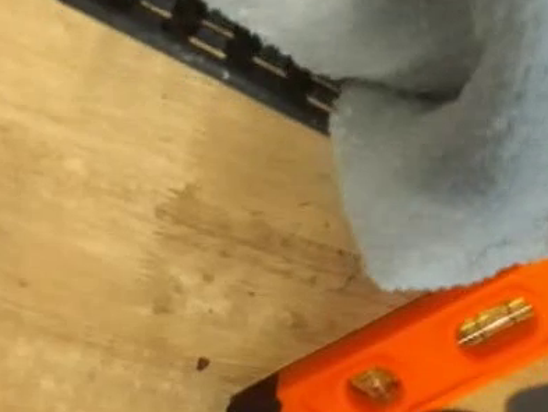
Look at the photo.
* **farther from viewpoint the spot at pixel (299, 94) vs the spot at pixel (509, 369):** The spot at pixel (509, 369).
* **the spot at pixel (527, 326) depth:** 0.40 meters.
* **measured depth of the spot at pixel (241, 224):** 0.40 meters.
* **point-to-point distance the spot at pixel (370, 362)–the spot at pixel (527, 326):** 0.06 meters.
* **distance the spot at pixel (241, 224) to the spot at pixel (485, 296):** 0.10 meters.
* **the spot at pixel (370, 362) depth estimate:** 0.40 meters.
* **distance the spot at pixel (509, 369) to the spot at pixel (29, 274):** 0.19 meters.
